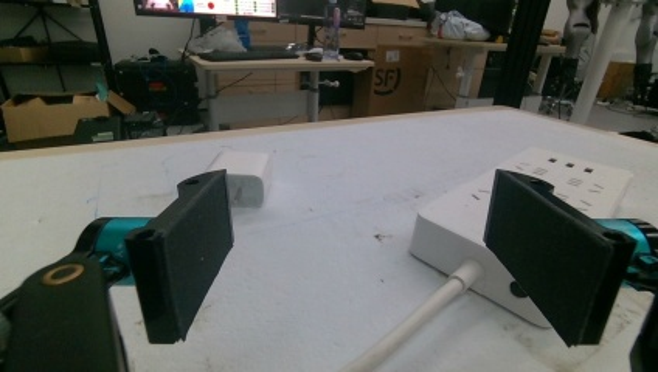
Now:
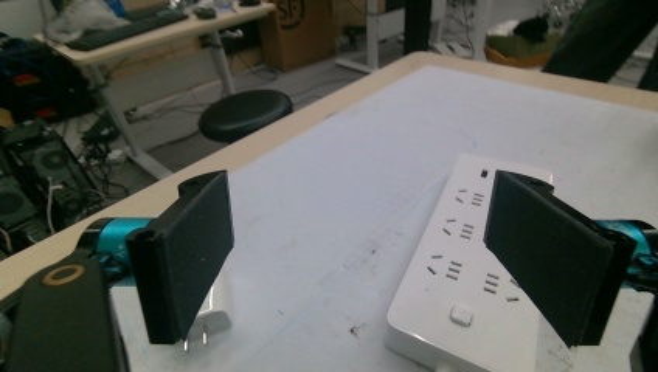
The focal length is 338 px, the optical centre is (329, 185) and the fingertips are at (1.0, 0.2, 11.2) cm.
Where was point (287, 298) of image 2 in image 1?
[321, 203]
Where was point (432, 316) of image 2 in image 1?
[466, 220]
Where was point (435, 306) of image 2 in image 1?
[472, 215]
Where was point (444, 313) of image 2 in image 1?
[480, 222]
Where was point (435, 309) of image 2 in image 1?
[471, 217]
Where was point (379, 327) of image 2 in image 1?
[405, 241]
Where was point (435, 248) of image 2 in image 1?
[483, 187]
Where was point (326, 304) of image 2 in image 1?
[357, 215]
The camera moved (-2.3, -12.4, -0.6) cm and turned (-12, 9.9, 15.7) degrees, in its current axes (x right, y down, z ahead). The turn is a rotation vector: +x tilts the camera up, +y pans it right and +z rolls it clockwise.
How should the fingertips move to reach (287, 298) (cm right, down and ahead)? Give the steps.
In image 1: (321, 203)
Lens distortion: small
With the camera's turn undone = (321, 203) rotated by (12, -9.9, -15.7) degrees = (257, 142)
Parallax in y = 142 - 298 = -156 px
Pixels from centre = 142 - 185 = -43 px
Depth = (focal length × move down - pixels from centre × move ahead) / parallax = (338 × (-12.4) - (-43) × (-0.6)) / (-156) = (-4191.2 - 25.8) / (-156) = -4217 / (-156) = 27.0 cm
Right of the camera = (x - centre x) × depth / focal length = (287 - 329) × 27.0 / 338 = -3.4 cm
Down from the camera = (y - centre y) × depth / focal length = (298 - 185) × 27.0 / 338 = 9.0 cm
Offset = (right, down, depth) - fingertips = (-3.4, 9.0, 27.0) - (1.0, 0.2, 11.2) = (-4.4, 8.8, 15.8) cm
Between the fingers? no
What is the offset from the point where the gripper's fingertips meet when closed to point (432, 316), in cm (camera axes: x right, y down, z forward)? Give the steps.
In image 1: (466, 220)
Lens distortion: small
With the camera's turn undone = (466, 220) rotated by (12, -9.9, -15.7) degrees = (398, 121)
Parallax in y = 121 - 316 = -195 px
Pixels from centre = 121 - 185 = -64 px
Depth = (focal length × move down - pixels from centre × move ahead) / parallax = (338 × (-12.4) - (-64) × (-0.6)) / (-195) = (-4191.2 - 38.4) / (-195) = -4229.6 / (-195) = 21.7 cm
Right of the camera = (x - centre x) × depth / focal length = (432 - 329) × 21.7 / 338 = 6.6 cm
Down from the camera = (y - centre y) × depth / focal length = (316 - 185) × 21.7 / 338 = 8.4 cm
Offset = (right, down, depth) - fingertips = (6.6, 8.4, 21.7) - (1.0, 0.2, 11.2) = (5.6, 8.2, 10.5) cm
Between the fingers? no
